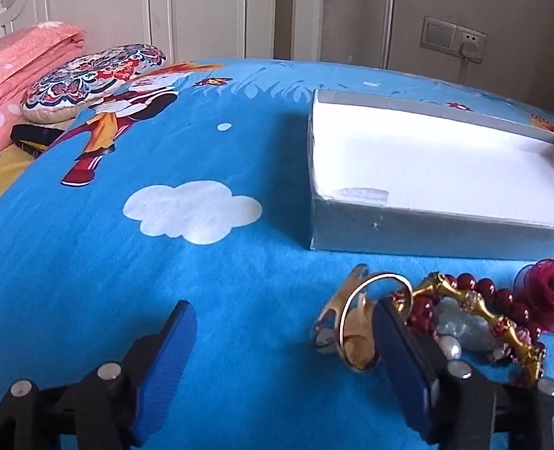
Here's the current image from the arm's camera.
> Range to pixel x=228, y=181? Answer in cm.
It's about 22.1 centimeters away.
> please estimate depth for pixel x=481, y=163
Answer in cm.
24.6 centimeters from the camera.
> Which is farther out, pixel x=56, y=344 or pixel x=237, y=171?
Pixel x=237, y=171 is more distant.
